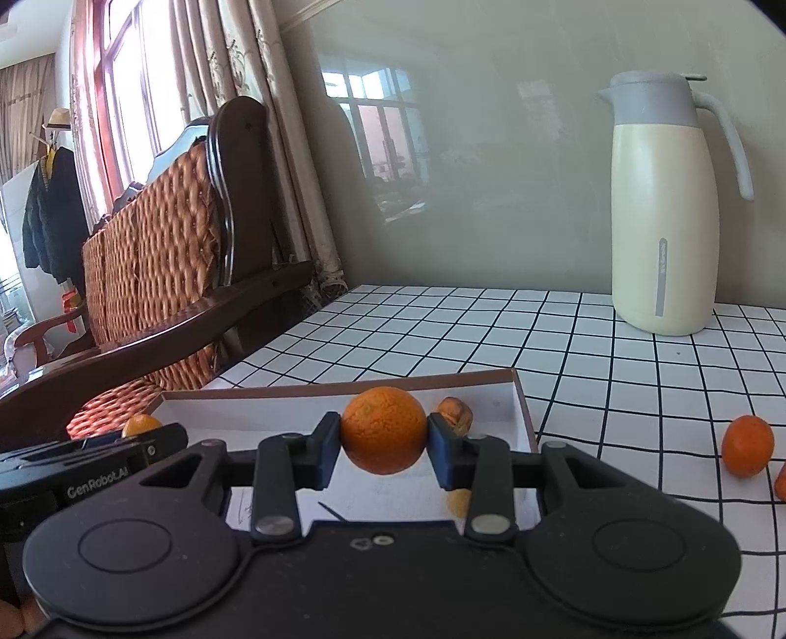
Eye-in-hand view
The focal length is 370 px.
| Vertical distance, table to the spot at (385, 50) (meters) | 0.39 |
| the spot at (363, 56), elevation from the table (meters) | 0.40 |
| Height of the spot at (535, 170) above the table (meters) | 0.16 |
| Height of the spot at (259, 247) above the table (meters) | 0.11 |
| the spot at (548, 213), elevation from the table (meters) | 0.10 |
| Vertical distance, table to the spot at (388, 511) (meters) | 0.00 |
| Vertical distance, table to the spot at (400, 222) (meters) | 0.10 |
